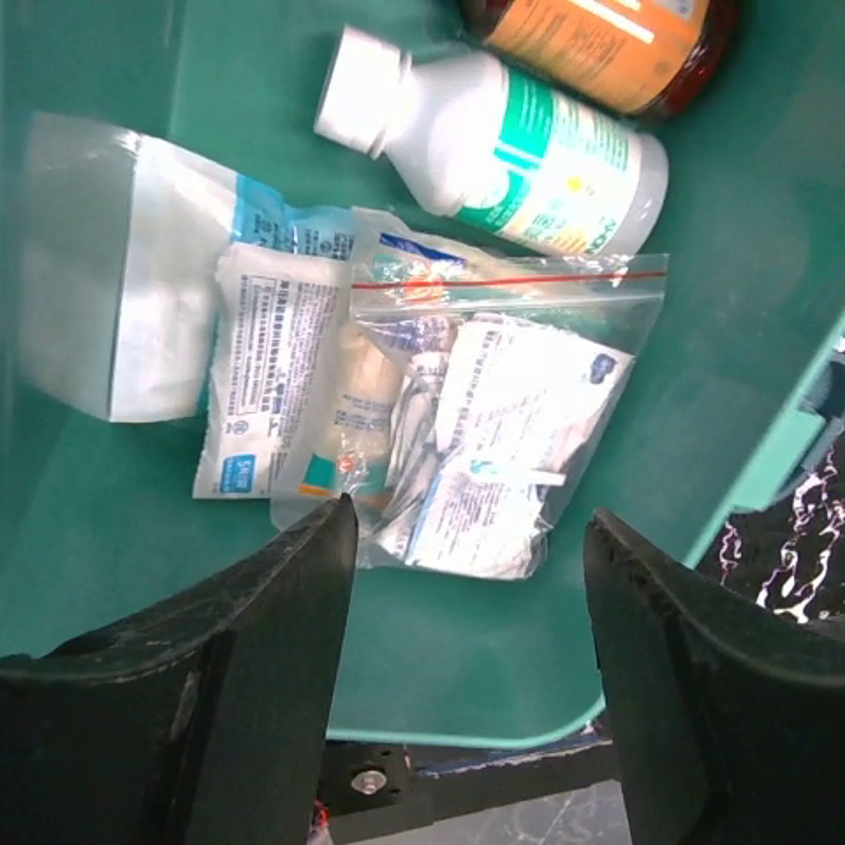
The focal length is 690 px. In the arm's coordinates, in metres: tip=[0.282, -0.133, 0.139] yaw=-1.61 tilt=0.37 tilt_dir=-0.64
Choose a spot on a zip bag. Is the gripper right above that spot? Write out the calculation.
Zip bag: at (472, 414)
Where the gripper would land: (427, 385)
Offset right in the picture ≈ 0.012 m
Offset up in the picture ≈ -0.010 m
Picture right, in the arm's axes = (cos(yaw), sin(yaw)) = (cos(-1.61), sin(-1.61)) = (-0.039, -0.999)
Picture up, in the arm's axes = (-sin(yaw), cos(yaw)) = (0.999, -0.039)
Move = offset right · picture right + offset up · picture up = 0.012 · (-0.039, -0.999) + (-0.010) · (0.999, -0.039) = (-0.010, -0.012) m
Target = tip + move = (0.282, -0.133) + (-0.010, -0.012) = (0.272, -0.145) m
Length of the move = √((-0.010)² + (-0.012)²) = 0.016 m
Lined up (within 0.02 m)? 0.016 < 0.02, so yes
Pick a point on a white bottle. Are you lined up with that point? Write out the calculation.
White bottle: at (506, 148)
Where the gripper would land: (427, 385)
Offset right in the picture ≈ 0.026 m
Offset up in the picture ≈ 0.060 m
Picture right, in the arm's axes = (cos(yaw), sin(yaw)) = (cos(-1.61), sin(-1.61)) = (-0.039, -0.999)
Picture up, in the arm's axes = (-sin(yaw), cos(yaw)) = (0.999, -0.039)
Move = offset right · picture right + offset up · picture up = 0.026 · (-0.039, -0.999) + 0.060 · (0.999, -0.039) = (0.059, -0.028) m
Target = tip + move = (0.282, -0.133) + (0.059, -0.028) = (0.341, -0.161) m
Length of the move = √(0.059² + (-0.028)²) = 0.065 m
Lined up (within 0.02 m)? 0.065 ≥ 0.02, so no
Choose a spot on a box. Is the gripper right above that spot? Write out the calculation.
Box: at (752, 231)
Where the gripper would land: (427, 385)
Offset right in the picture ≈ 0.079 m
Offset up in the picture ≈ 0.046 m
Picture right, in the arm's axes = (cos(yaw), sin(yaw)) = (cos(-1.61), sin(-1.61)) = (-0.039, -0.999)
Picture up, in the arm's axes = (-sin(yaw), cos(yaw)) = (0.999, -0.039)
Move = offset right · picture right + offset up · picture up = 0.079 · (-0.039, -0.999) + 0.046 · (0.999, -0.039) = (0.043, -0.081) m
Target = tip + move = (0.282, -0.133) + (0.043, -0.081) = (0.325, -0.214) m
Length of the move = √(0.043² + (-0.081)²) = 0.092 m
Lined up (within 0.02 m)? 0.092 ≥ 0.02, so no
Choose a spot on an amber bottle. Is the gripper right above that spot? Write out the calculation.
Amber bottle: at (602, 27)
Where the gripper would land: (427, 385)
Offset right in the picture ≈ 0.051 m
Offset up in the picture ≈ 0.088 m
Picture right, in the arm's axes = (cos(yaw), sin(yaw)) = (cos(-1.61), sin(-1.61)) = (-0.039, -0.999)
Picture up, in the arm's axes = (-sin(yaw), cos(yaw)) = (0.999, -0.039)
Move = offset right · picture right + offset up · picture up = 0.051 · (-0.039, -0.999) + 0.088 · (0.999, -0.039) = (0.086, -0.054) m
Target = tip + move = (0.282, -0.133) + (0.086, -0.054) = (0.368, -0.187) m
Length of the move = √(0.086² + (-0.054)²) = 0.102 m
Lined up (within 0.02 m)? 0.102 ≥ 0.02, so no
